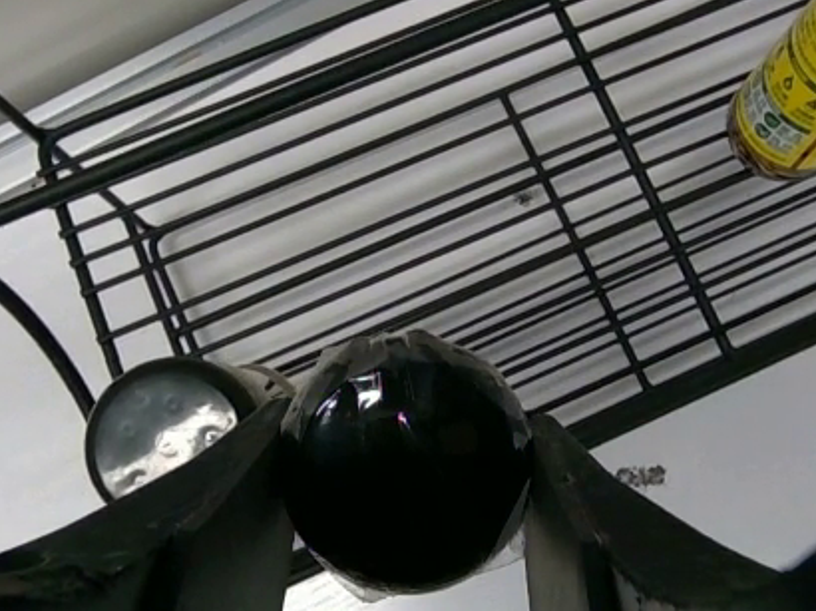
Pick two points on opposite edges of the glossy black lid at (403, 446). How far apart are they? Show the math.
True size ~ 4.2 cm
Endpoints: (391, 335), (421, 594)
Apparent size = sqrt((421 - 391)**2 + (594 - 335)**2) = 261 px
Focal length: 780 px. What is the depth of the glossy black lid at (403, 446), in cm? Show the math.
Depth = focal length * true size / apparent size = 780 * 4.2 / 261 = 12.6 cm
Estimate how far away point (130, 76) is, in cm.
47.3
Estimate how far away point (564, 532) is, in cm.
9.0
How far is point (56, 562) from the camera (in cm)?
7.1
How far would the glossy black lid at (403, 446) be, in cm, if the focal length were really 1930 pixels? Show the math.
Depth = focal length * true size / apparent size = 1930 * 4.2 / 261 = 31.1 cm
